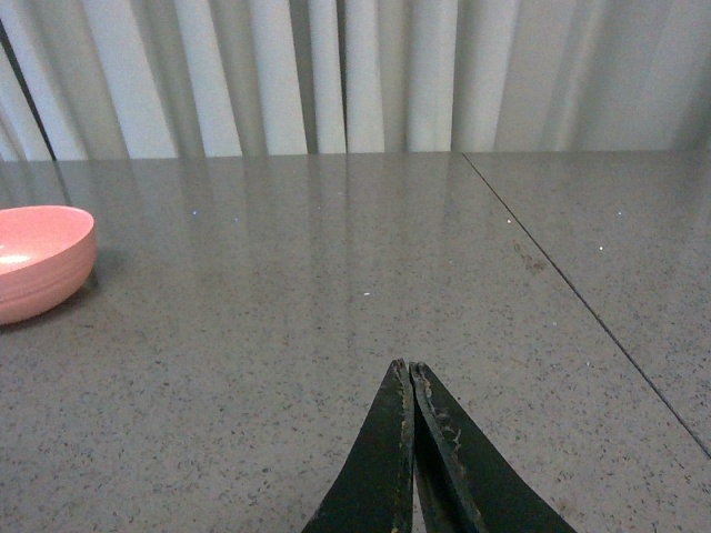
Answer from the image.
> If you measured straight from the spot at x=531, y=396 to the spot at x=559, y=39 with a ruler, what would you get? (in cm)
About 61.4 cm
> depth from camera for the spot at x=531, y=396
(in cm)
About 26.6 cm
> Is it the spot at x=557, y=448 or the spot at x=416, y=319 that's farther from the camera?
The spot at x=416, y=319
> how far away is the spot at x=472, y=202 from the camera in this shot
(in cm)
About 53.6 cm
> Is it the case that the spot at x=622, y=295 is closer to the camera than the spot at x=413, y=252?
Yes
